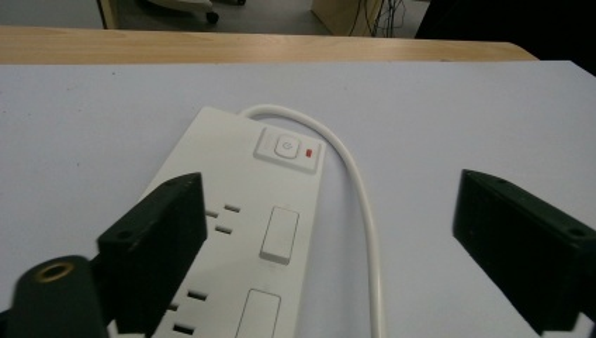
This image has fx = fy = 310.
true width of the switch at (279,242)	13 millimetres
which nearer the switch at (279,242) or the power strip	The switch
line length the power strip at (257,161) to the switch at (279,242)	53 millimetres
